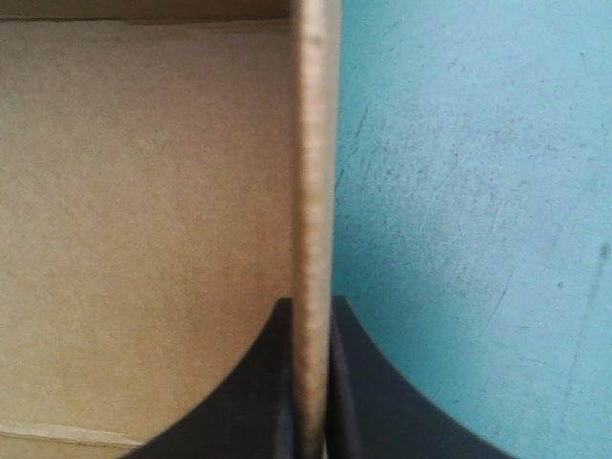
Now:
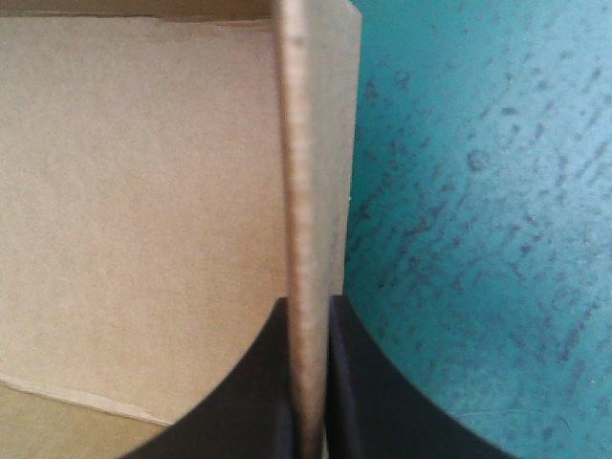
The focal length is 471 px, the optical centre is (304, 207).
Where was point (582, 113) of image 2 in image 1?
hidden
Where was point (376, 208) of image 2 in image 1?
hidden
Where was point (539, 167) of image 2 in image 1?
hidden
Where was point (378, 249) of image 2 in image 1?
hidden
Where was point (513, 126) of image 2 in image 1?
hidden
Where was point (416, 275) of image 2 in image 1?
hidden
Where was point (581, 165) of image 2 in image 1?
hidden
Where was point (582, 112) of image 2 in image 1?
hidden
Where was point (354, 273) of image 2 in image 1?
hidden
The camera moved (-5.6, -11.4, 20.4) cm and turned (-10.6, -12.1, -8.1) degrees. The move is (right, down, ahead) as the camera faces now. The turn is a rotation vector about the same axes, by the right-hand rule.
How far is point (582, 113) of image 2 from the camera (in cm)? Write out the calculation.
In image 1: hidden, so can't triangulate
Depth by eye ≈ 18.8 cm
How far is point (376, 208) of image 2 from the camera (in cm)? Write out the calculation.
In image 1: hidden, so can't triangulate
Depth by eye ≈ 22.0 cm
